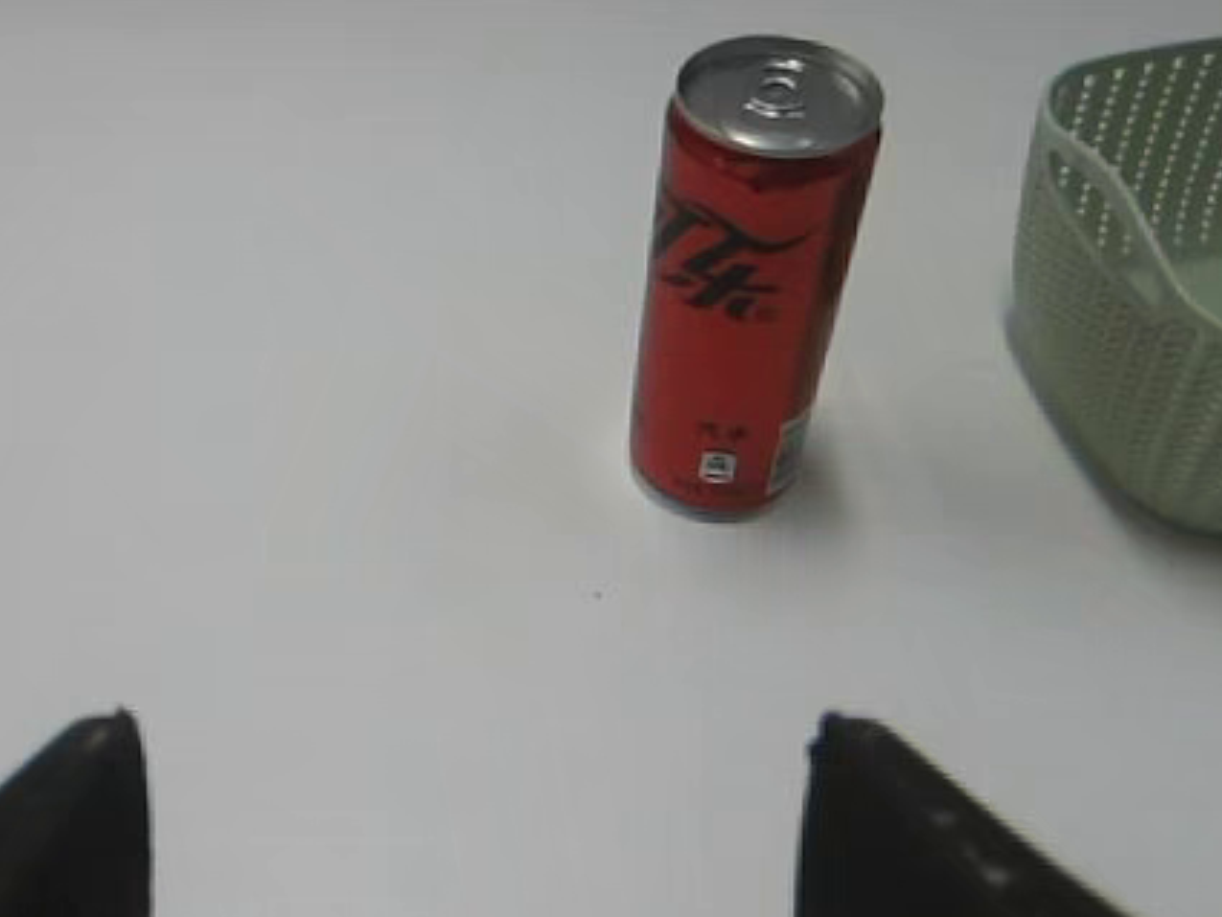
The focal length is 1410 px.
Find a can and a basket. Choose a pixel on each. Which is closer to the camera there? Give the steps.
Can: pixel (772, 116), depth ~ 35.2 cm
Basket: pixel (1188, 217), depth ~ 51.6 cm
Compare the depths: 35.2 < 51.6
Closer: can
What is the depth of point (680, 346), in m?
0.40
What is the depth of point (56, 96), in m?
0.61
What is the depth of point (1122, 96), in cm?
48.2
